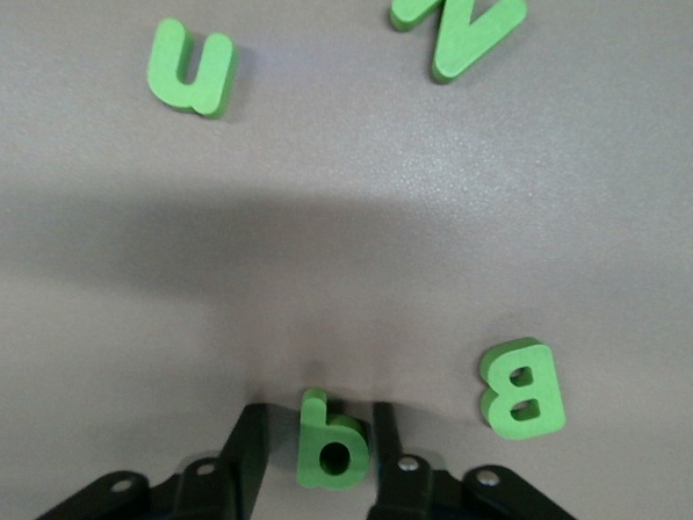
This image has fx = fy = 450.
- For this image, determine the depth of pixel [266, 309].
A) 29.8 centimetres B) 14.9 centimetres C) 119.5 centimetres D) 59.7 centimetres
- B
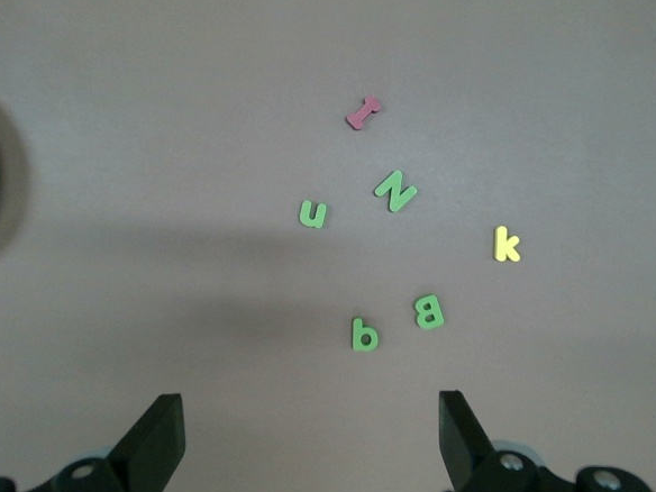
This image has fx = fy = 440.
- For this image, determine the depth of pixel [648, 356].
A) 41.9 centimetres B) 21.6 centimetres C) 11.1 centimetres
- A
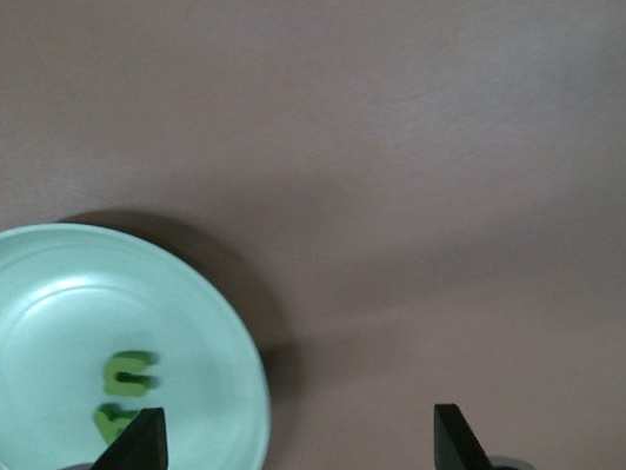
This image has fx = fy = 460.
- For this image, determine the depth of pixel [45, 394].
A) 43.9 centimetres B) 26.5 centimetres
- B
